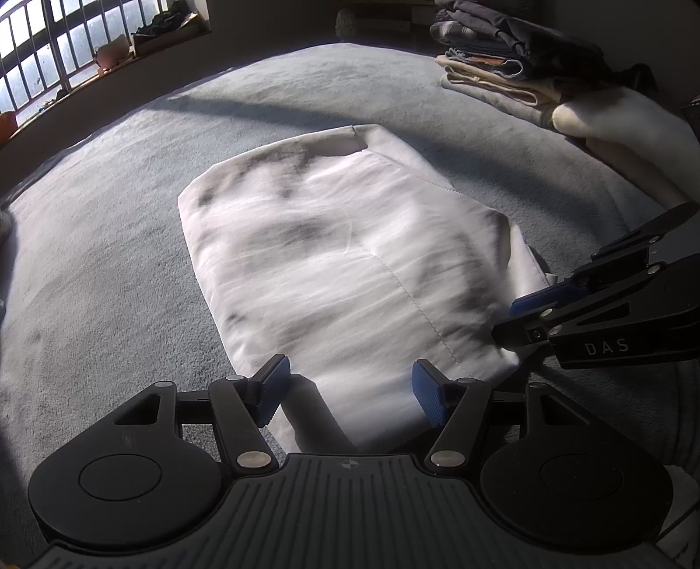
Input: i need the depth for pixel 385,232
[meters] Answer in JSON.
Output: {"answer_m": 0.22}
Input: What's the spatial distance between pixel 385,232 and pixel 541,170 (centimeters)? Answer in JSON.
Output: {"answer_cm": 22}
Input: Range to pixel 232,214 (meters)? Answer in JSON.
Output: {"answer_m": 0.23}
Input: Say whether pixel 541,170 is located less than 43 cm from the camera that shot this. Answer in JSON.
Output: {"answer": true}
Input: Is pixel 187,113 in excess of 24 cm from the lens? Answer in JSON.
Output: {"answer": true}
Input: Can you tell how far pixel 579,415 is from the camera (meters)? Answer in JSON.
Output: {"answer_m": 0.07}
